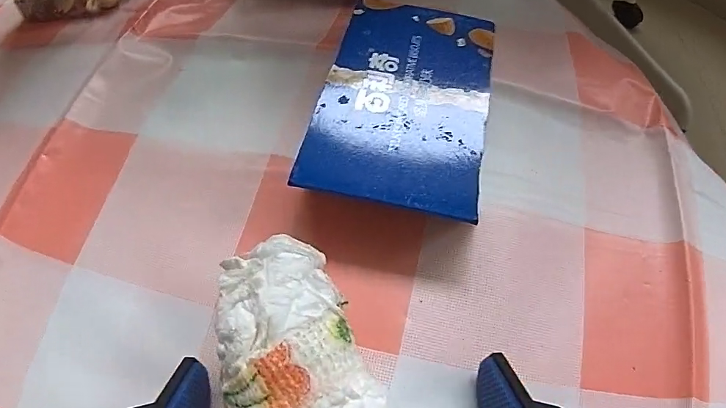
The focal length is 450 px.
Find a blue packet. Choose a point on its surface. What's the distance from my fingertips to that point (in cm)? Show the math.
Where the fingertips would meet: pixel (342, 368), depth ≈ 13.1 cm
Blue packet: pixel (398, 120), depth ≈ 13.4 cm
Ahead = object depth - fingertip depth = 13.4 - 13.1 = 0.3 cm
Right of the fingertips ≈ 1.7 cm
Down from the fingertips ≈ -7.4 cm
Straight-line distance = √(ahead² + right² + down²) = √(0.3² + 1.7² + (-7.4)²) = 7.6 cm
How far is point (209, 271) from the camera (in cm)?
13.4
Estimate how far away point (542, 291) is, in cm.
12.9
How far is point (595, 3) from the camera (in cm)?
44.2
